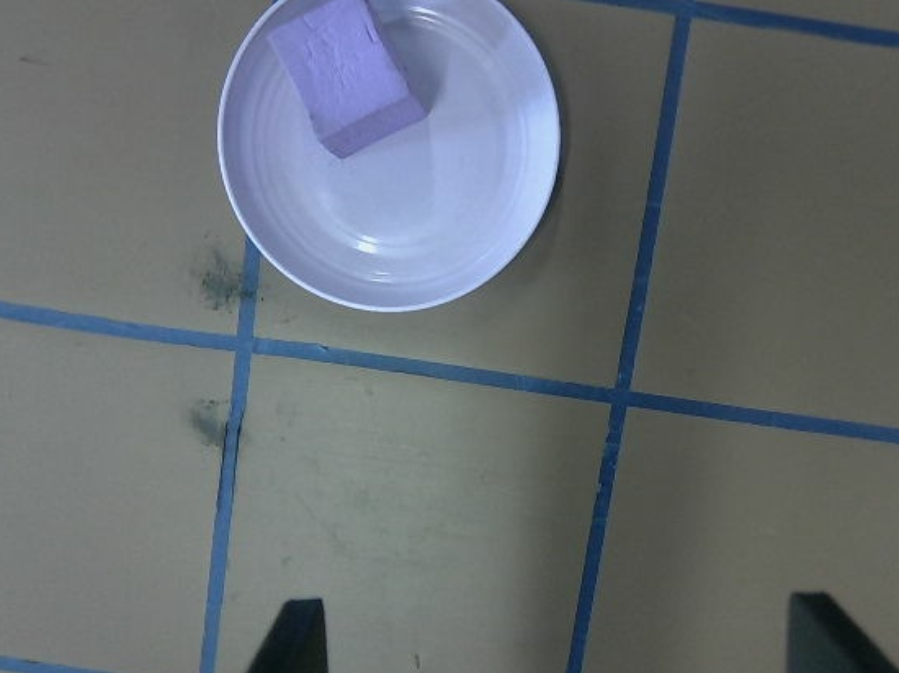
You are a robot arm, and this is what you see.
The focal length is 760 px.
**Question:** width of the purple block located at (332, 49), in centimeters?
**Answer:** I'd estimate 5.4 cm.

